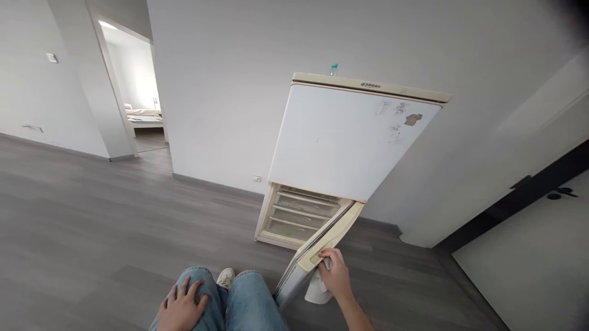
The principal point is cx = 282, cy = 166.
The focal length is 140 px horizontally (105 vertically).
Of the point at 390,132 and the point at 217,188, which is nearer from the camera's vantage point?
the point at 390,132

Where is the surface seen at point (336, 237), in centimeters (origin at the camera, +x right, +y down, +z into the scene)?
(17.9, 31.5, 47.6)

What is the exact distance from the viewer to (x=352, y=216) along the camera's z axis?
0.60 metres

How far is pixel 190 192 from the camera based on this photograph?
1.72 metres

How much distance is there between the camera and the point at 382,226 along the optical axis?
1528 mm

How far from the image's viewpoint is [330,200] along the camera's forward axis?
888mm

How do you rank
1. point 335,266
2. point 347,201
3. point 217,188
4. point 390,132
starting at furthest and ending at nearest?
point 217,188 → point 347,201 → point 390,132 → point 335,266

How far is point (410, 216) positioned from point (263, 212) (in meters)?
1.52

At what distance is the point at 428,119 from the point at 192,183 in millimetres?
2193

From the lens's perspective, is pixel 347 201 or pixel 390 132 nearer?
pixel 390 132

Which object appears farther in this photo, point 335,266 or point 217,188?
point 217,188

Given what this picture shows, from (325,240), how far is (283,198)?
477mm

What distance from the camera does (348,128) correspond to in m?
0.53

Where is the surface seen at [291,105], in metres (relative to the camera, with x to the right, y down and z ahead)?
(0.033, -0.302, 0.535)

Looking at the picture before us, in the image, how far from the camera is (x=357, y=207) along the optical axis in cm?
66.6

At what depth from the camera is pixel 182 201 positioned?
5.185 ft

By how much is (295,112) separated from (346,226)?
59.6cm

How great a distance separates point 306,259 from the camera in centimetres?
38.1

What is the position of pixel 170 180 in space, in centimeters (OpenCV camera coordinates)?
(-147.2, 25.2, 186.9)

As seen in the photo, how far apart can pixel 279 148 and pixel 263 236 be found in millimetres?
957

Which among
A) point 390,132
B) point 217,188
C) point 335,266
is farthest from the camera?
point 217,188

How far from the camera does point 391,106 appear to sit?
0.48m

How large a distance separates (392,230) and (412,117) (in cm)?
169.8
